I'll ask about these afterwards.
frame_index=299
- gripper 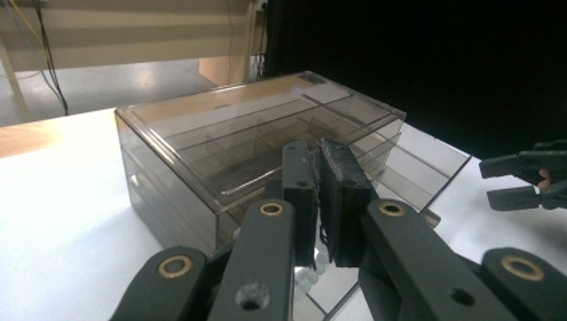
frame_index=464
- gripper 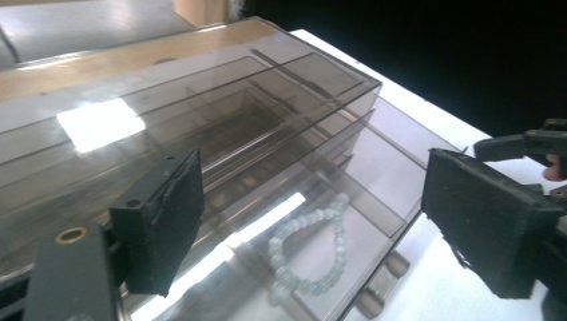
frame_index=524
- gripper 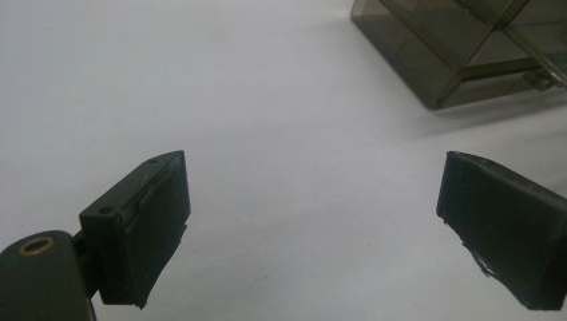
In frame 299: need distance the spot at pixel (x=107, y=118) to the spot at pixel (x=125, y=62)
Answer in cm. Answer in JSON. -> {"estimate_cm": 122.2}
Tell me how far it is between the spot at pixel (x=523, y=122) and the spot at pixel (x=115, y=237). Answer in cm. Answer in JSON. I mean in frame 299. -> {"estimate_cm": 105.7}
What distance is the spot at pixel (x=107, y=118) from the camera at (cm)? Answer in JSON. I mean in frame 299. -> {"estimate_cm": 42.0}
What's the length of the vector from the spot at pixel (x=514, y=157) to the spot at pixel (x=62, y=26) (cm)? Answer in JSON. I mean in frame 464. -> {"estimate_cm": 221.8}
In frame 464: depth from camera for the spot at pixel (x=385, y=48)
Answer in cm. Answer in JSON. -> {"estimate_cm": 103.3}
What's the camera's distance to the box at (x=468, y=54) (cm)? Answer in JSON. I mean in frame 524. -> {"estimate_cm": 18.9}
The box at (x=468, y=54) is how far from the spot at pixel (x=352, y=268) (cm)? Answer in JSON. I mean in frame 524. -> {"estimate_cm": 15.7}
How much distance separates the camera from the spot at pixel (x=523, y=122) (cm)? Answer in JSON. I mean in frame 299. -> {"estimate_cm": 84.8}
